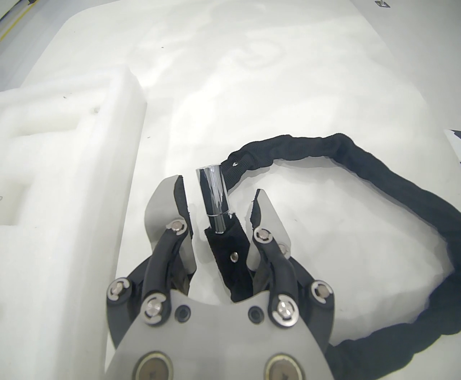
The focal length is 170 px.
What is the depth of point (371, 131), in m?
0.175
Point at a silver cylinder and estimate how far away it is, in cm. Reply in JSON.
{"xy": [211, 182], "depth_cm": 11.4}
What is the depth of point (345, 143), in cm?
14.7
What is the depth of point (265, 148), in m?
0.155
